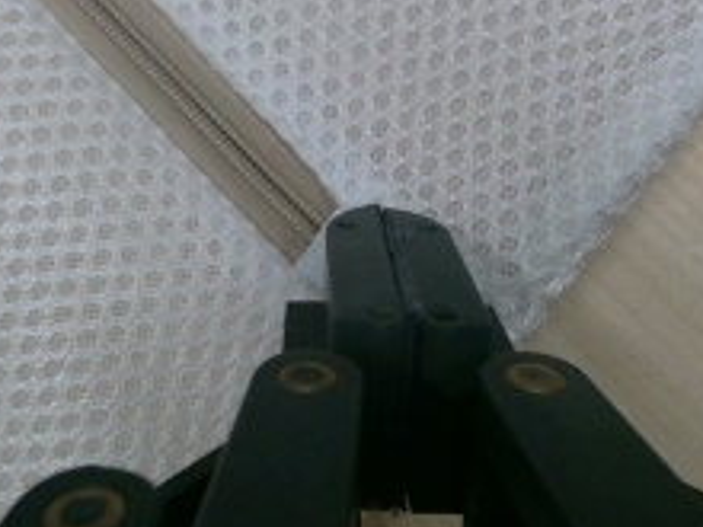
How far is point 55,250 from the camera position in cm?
11.7

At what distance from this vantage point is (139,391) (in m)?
0.117

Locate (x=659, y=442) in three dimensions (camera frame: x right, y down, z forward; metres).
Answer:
(0.048, 0.028, 0.111)

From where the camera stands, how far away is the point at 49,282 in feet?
0.386

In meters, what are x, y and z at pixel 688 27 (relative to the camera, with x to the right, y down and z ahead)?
(0.053, -0.038, 0.110)

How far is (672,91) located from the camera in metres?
0.110

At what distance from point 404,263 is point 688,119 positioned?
0.058 meters

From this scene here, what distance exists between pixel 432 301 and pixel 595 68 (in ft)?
0.194

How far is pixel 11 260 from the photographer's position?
0.118 metres

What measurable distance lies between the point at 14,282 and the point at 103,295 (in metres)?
0.016

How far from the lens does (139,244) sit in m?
0.116

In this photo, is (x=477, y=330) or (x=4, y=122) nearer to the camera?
(x=477, y=330)

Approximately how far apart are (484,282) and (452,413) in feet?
0.096

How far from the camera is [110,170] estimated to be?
11.7 centimetres

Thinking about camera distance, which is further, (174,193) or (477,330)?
(174,193)

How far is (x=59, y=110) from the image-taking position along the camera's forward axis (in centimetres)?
11.7

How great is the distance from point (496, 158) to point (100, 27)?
71 millimetres

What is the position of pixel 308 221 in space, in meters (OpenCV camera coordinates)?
(-0.007, -0.006, 0.105)

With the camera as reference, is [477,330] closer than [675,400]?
Yes

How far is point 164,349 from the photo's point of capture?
0.381 feet

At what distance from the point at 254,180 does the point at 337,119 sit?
17mm
